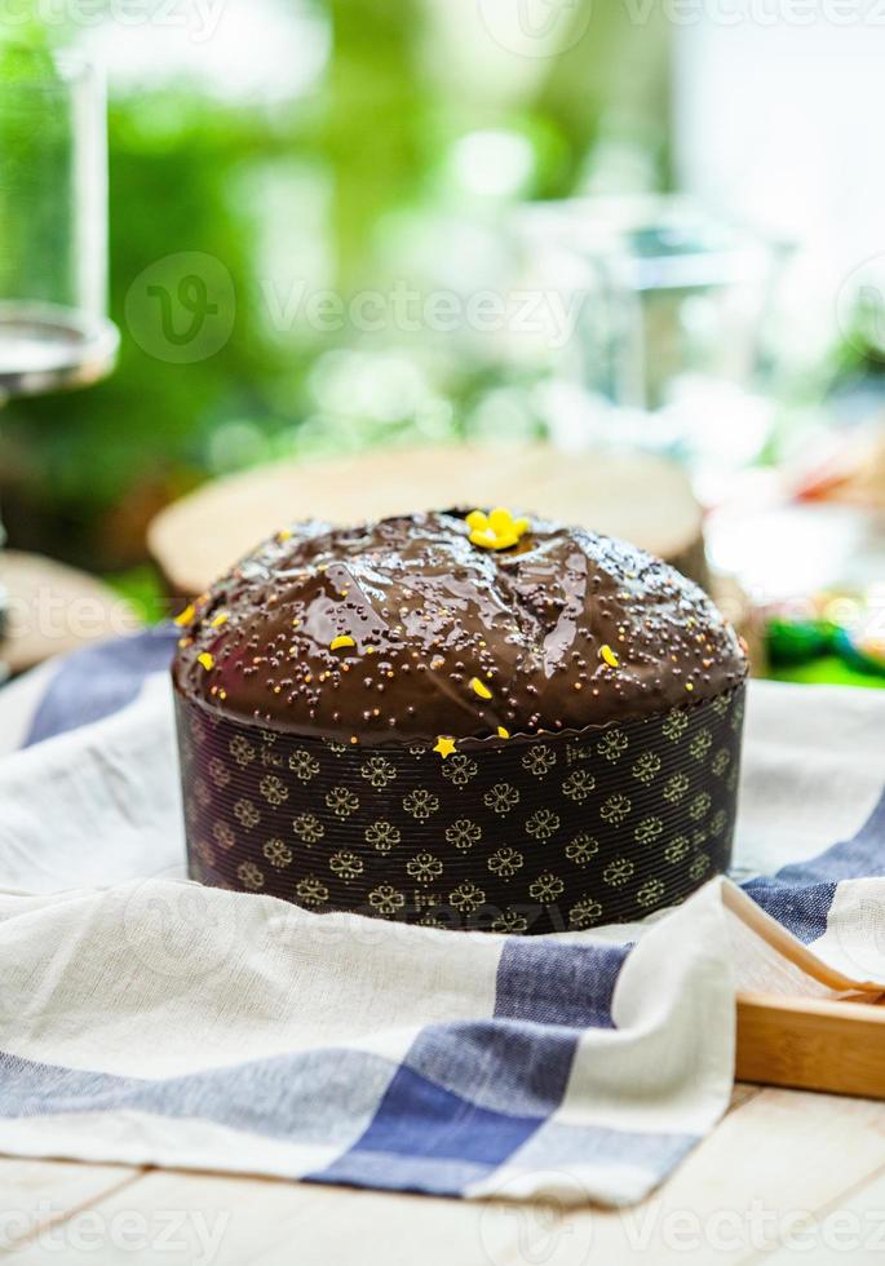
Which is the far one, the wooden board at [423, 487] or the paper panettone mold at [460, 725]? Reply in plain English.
Comparing the wooden board at [423, 487] with the paper panettone mold at [460, 725], the object at greater depth is the wooden board.
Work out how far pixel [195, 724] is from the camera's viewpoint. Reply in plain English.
Pixel [195, 724] is at a depth of 77.4 centimeters.
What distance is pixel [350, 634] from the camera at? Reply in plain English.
Pixel [350, 634] has a depth from the camera of 75.2 centimeters.
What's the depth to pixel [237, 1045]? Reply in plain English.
Measured from the camera, pixel [237, 1045] is 71.8 centimeters away.
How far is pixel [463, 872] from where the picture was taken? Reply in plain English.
In camera coordinates, pixel [463, 872] has a depth of 74.5 centimeters.
